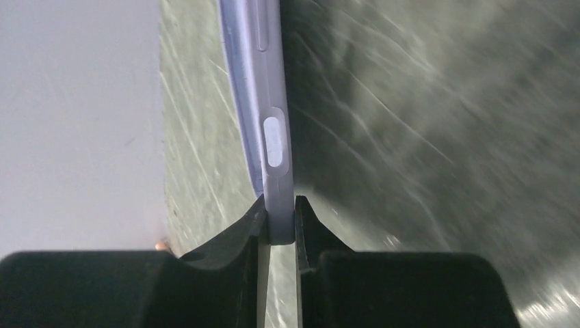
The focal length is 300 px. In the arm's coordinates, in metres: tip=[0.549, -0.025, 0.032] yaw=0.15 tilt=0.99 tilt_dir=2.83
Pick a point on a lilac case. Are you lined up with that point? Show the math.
Lilac case: pixel (254, 20)
Going straight down, the gripper lands at: (311, 188)
Offset right in the image ≈ 0.008 m (measured parallel to the ground, though from here the point appears left of the landing spot)
Offset up in the image ≈ 0.082 m
Image right, in the arm's axes = (cos(yaw), sin(yaw)) = (cos(0.15), sin(0.15)) = (0.989, 0.149)
Image up, in the arm's axes = (-sin(yaw), cos(yaw)) = (-0.149, 0.989)
Move = offset right × image right + offset up × image up = 0.008 × (0.989, 0.149) + 0.082 × (-0.149, 0.989) = (-0.004, 0.082) m
Goal = tip + move = (0.549, -0.025) + (-0.004, 0.082) = (0.545, 0.057) m
Length of the move = √((-0.004)² + 0.082²) = 0.082 m
Lined up (within 0.02 m)? 0.082 ≥ 0.02, so no
